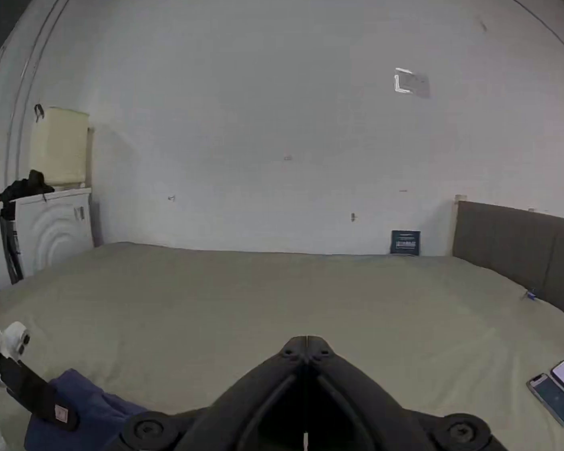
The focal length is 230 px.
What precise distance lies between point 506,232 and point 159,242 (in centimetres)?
170.3

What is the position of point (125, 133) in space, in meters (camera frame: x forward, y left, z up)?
(1.135, 0.980, 0.570)

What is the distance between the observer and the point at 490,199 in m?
1.001

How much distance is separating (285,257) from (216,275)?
0.341m

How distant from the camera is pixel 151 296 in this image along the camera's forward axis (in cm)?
58.7

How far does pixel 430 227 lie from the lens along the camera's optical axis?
1069 mm

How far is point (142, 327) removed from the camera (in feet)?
1.424

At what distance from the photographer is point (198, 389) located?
28.8cm

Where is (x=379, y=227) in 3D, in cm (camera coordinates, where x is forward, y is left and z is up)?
(109.8, -50.0, -0.8)

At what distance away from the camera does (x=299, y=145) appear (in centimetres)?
107.3

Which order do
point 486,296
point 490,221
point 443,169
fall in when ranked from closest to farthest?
1. point 486,296
2. point 490,221
3. point 443,169

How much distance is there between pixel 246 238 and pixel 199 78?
0.928 metres

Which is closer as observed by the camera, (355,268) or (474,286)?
(474,286)

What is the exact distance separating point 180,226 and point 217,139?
0.501 metres

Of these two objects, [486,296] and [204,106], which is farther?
[204,106]

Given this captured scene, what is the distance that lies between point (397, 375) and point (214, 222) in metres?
1.059

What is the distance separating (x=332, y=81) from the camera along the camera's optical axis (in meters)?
1.006

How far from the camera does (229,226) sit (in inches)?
45.65

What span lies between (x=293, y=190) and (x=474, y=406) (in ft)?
3.462

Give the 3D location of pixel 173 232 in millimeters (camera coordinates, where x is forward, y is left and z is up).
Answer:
(1193, 611, -33)

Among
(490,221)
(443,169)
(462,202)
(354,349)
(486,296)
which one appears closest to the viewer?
(354,349)

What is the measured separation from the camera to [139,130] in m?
1.124

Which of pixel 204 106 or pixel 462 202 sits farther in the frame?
pixel 204 106
